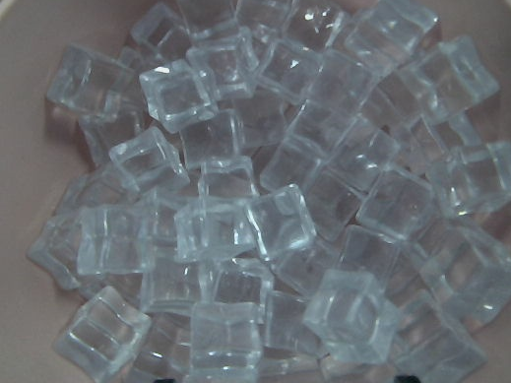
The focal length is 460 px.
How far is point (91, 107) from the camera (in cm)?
18.3
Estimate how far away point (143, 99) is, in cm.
18.7
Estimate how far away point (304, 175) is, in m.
0.187
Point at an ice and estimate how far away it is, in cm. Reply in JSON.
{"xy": [104, 336], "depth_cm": 16.8}
